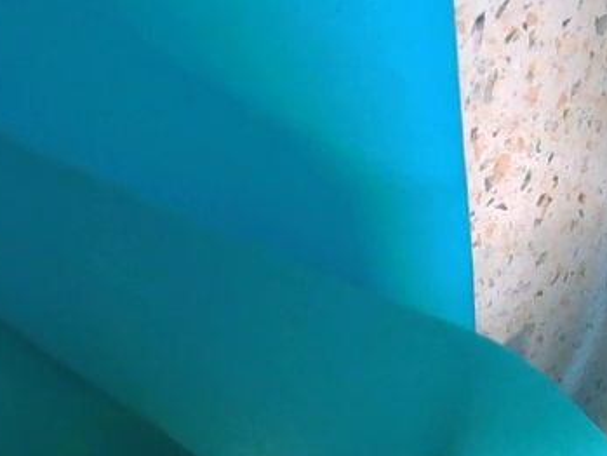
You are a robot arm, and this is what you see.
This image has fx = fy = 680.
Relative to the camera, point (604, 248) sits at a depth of 6 in.
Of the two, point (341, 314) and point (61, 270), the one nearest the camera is point (61, 270).
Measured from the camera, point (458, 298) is 4 in away.
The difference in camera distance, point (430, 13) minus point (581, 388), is -3 in.
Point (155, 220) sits 3 in from the camera.
